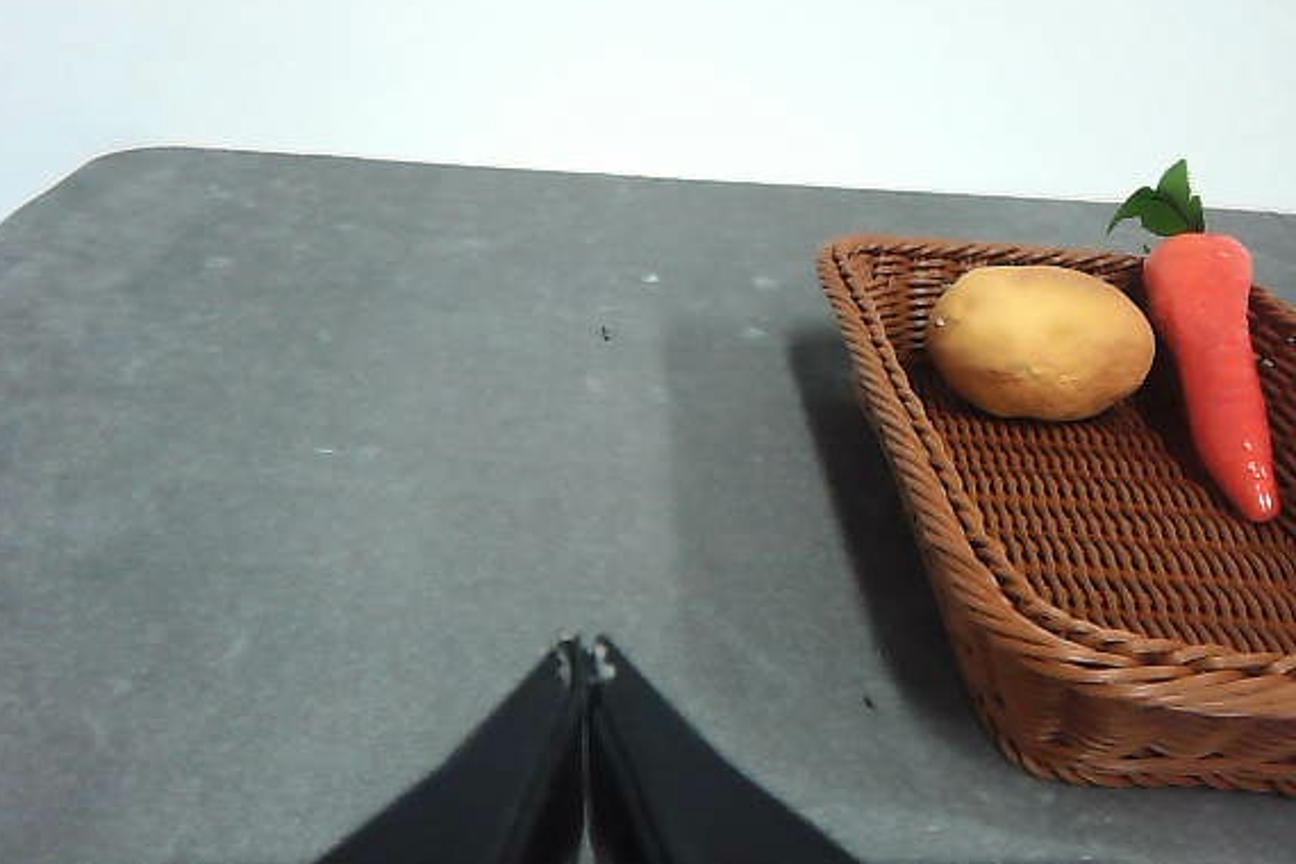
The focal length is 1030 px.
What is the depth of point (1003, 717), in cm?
27.6
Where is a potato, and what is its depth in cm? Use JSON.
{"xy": [1040, 342], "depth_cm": 39.6}
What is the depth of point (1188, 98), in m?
0.691
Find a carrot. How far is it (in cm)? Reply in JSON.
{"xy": [1197, 273], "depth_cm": 42.1}
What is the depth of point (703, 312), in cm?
51.9
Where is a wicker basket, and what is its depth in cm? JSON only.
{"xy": [1122, 610], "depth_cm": 32.5}
